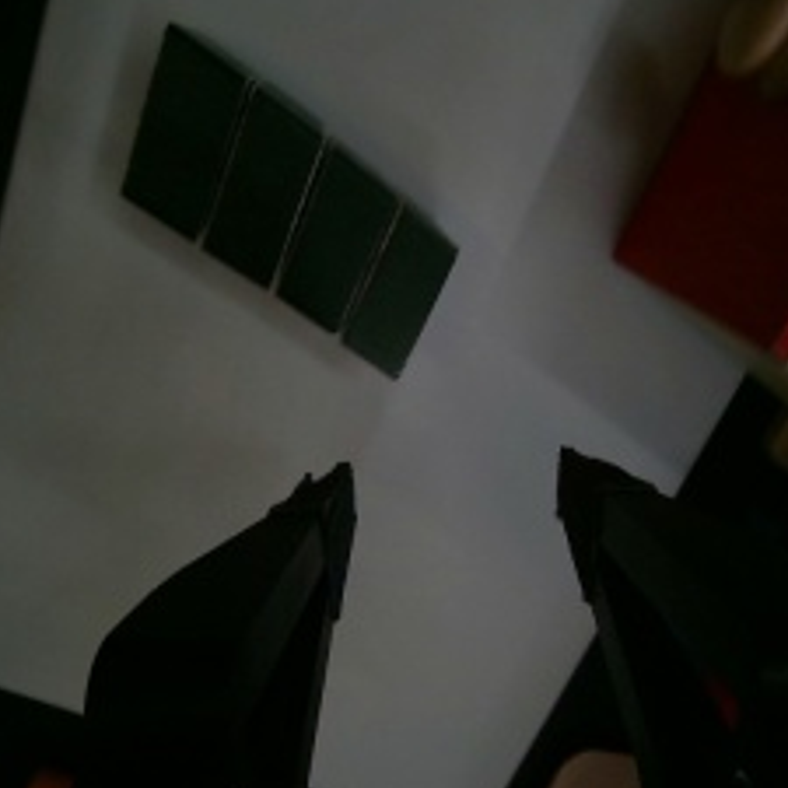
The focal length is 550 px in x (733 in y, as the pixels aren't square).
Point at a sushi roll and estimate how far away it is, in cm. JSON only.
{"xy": [295, 236], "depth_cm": 18.3}
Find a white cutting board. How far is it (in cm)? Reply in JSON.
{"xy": [502, 355], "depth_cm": 22.9}
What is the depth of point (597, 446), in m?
0.249
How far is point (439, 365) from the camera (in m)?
0.226
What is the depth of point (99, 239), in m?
0.194
